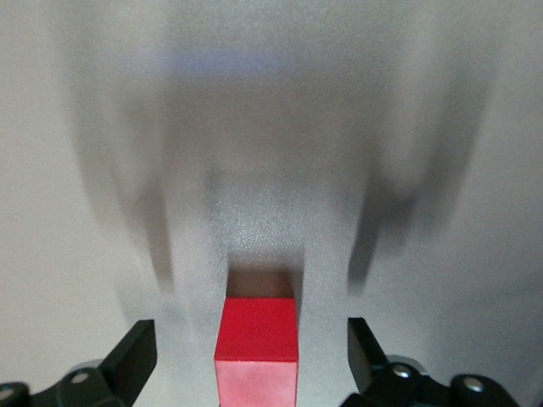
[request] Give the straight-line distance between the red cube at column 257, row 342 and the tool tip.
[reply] 0.9 in
